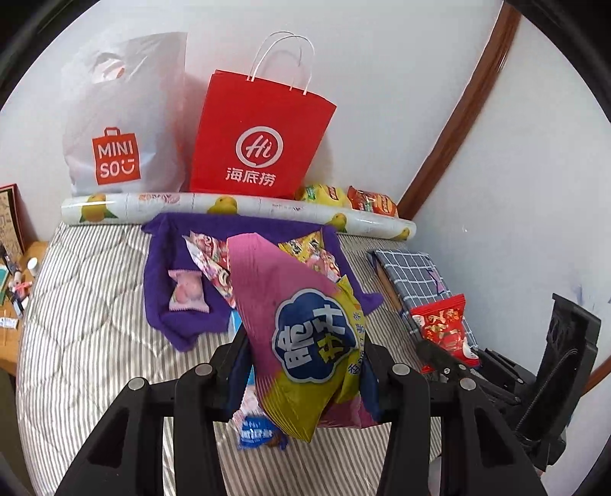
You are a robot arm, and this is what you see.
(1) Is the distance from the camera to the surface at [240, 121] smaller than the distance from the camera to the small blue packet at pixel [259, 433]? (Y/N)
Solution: N
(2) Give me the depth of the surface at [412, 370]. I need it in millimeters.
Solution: 74 millimeters
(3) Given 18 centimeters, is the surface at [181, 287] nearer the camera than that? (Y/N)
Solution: N
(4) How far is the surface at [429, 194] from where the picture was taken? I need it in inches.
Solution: 28 inches
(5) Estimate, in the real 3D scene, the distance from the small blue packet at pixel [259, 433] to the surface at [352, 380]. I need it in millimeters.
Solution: 182 millimeters
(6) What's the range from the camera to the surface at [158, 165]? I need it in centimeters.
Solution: 32 centimeters
